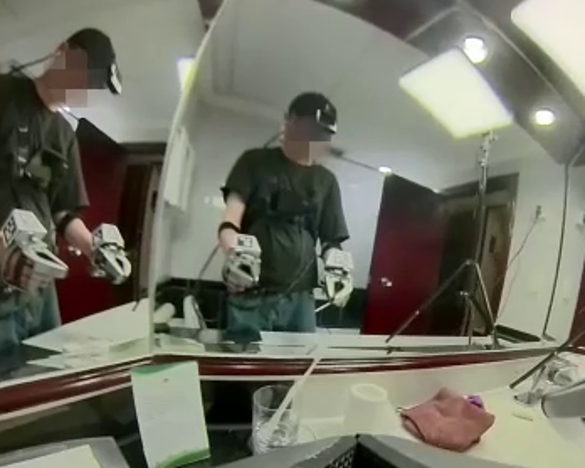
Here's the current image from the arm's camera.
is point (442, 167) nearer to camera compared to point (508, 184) No
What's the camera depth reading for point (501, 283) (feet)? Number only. 4.3
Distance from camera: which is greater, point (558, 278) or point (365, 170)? point (365, 170)
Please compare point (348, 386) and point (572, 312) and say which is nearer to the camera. point (348, 386)
